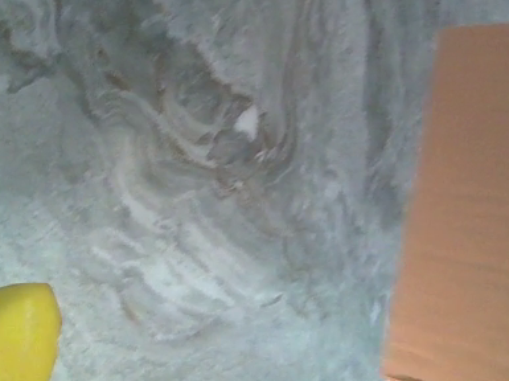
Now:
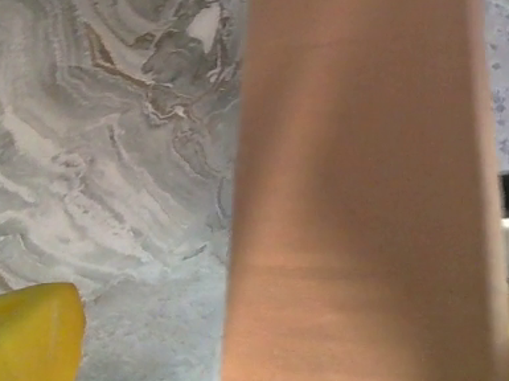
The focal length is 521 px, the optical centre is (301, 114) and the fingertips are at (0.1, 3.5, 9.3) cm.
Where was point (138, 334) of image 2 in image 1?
[234, 370]
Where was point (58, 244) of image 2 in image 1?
[164, 286]
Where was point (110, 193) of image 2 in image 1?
[196, 248]
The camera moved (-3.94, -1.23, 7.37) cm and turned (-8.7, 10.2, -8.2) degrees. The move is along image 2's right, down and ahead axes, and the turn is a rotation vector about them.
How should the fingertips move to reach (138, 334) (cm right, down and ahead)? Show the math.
Same point in image 1: (234, 370)
Lens distortion: small
Corrected for the turn = (234, 370) rotated by (8.7, -10.2, 8.2) degrees = (113, 269)
Parallax in y = 269 − 334 = -65 px
Pixels from centre = 269 − 114 = 155 px
Depth = (focal length × move down − pixels from centre × move ahead) / parallax = (521 × (-1.23) − 155 × 7.37) / (-65) = (-640.83 − 1142.35) / (-65) = -1783.18 / (-65) = 27.4 cm
Right of the camera ≈ -8.7 cm
Down from the camera ≈ 11.7 cm
From the fingertips = (right, down, depth) − fingertips = (-8.7, 11.7, 27.4) − (0.1, 3.5, 9.3) = (-8.8, 8.2, 18.1) cm
Between the fingers? no
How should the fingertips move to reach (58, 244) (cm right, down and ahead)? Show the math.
Same point in image 1: (164, 286)
Lens distortion: small
Corrected for the turn = (164, 286) rotated by (8.7, -10.2, 8.2) degrees = (47, 182)
Parallax in y = 182 − 244 = -62 px
Pixels from centre = 182 − 114 = 68 px
Depth = (focal length × move down − pixels from centre × move ahead) / parallax = (521 × (-1.23) − 68 × 7.37) / (-62) = (-640.83 − 501.16) / (-62) = -1141.99 / (-62) = 18.4 cm
Right of the camera = (x − centre x) × depth / focal length = (58 − 301) × 18.4 / 521 = -8.6 cm
Down from the camera = (y − centre y) × depth / focal length = (244 − 114) × 18.4 / 521 = 4.6 cm
From the fingertips = (right, down, depth) − fingertips = (-8.6, 4.6, 18.4) − (0.1, 3.5, 9.3) = (-8.7, 1.1, 9.1) cm
Between the fingers? no
